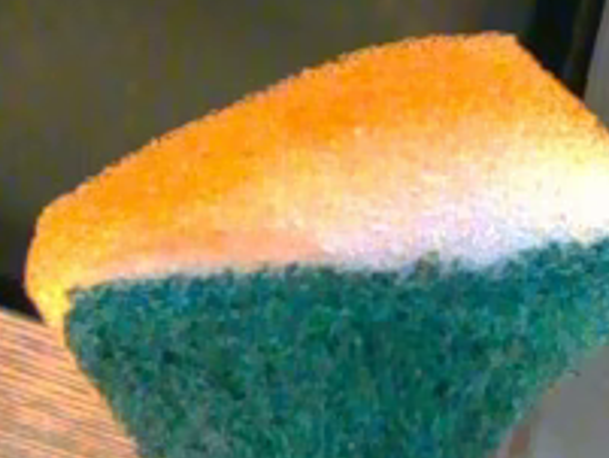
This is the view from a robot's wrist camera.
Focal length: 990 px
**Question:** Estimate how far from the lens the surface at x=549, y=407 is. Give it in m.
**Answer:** Roughly 0.307 meters from the viewpoint.

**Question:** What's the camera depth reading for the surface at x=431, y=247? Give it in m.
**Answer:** Its depth is about 0.065 meters.

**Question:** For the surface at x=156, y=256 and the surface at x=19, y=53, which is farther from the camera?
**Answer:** The surface at x=19, y=53, it's more distant.

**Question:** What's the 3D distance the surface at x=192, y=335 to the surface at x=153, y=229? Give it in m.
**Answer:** Looks like 0.008 meters.

